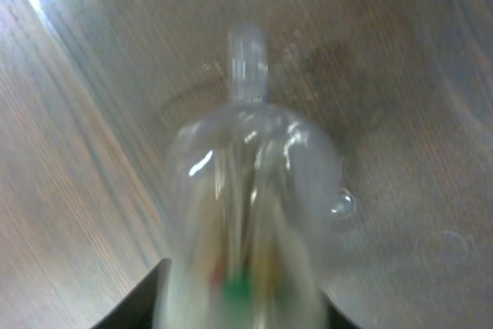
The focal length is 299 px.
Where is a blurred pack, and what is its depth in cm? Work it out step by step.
Pixel: (247, 202)
Opposite edges: (168, 174), (339, 189)
Size in the image = sqrt((339 - 168)**2 + (189 - 174)**2) = 172 px
True size ~ 7.6 cm
Depth = focal length * true size / size in the image = 299 * 7.6 / 172 = 13.2 cm
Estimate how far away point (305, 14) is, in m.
0.113
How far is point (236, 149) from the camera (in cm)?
12.7
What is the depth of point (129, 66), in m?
0.134
